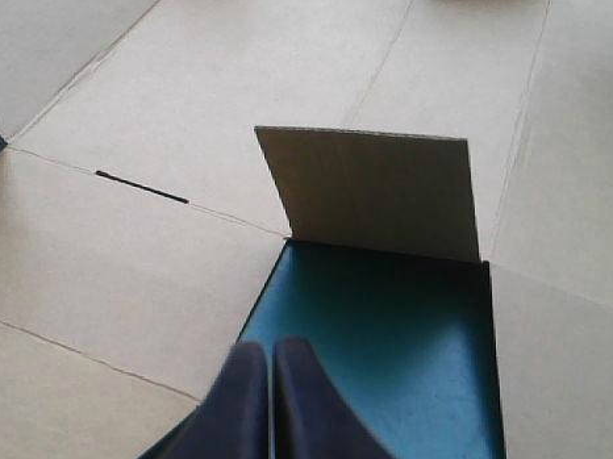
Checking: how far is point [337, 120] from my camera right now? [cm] Around 41.7 cm.
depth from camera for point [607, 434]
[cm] Around 29.1 cm.
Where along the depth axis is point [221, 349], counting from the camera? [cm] Around 30.3 cm.
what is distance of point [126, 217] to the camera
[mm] Around 352 mm.
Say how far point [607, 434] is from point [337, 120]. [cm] Around 22.8 cm.
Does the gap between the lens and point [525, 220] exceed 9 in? Yes.
